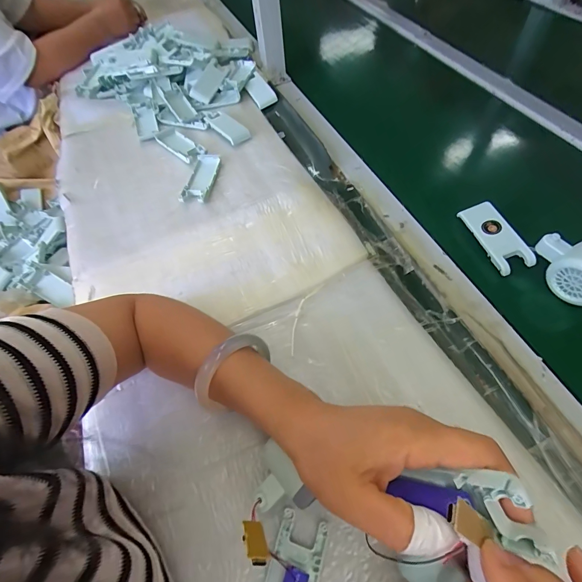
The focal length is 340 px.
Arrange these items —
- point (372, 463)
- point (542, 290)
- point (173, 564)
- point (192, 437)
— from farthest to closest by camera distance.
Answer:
1. point (542, 290)
2. point (192, 437)
3. point (173, 564)
4. point (372, 463)

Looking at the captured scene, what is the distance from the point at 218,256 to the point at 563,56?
107.5 centimetres

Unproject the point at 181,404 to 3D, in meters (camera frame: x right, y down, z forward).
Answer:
(-0.109, 0.113, 0.334)

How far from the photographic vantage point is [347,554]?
26.4 cm

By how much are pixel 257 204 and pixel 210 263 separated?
11.6 centimetres

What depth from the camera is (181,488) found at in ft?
0.992

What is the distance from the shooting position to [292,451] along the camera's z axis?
211 millimetres

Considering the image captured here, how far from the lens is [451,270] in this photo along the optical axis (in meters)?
0.402

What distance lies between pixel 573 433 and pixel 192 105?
74.0 centimetres

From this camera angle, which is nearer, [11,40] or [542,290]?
[542,290]

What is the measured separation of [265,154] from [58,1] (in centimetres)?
104.8

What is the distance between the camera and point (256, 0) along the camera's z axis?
596 millimetres

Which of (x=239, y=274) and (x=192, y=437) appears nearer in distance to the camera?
(x=192, y=437)

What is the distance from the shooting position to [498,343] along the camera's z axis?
34.7 cm

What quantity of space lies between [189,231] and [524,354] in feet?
1.388

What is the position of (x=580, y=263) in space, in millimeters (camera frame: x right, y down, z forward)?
(295, -28, 342)

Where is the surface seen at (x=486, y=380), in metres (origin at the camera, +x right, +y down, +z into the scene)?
(0.192, 0.088, 0.329)

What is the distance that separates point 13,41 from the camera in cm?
73.5

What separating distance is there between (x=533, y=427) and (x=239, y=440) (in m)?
0.266

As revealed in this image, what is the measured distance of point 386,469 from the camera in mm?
180

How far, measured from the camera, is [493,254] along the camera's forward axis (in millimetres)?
400

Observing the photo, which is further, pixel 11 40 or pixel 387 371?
pixel 11 40

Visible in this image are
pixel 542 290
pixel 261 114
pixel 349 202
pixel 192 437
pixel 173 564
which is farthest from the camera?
pixel 261 114
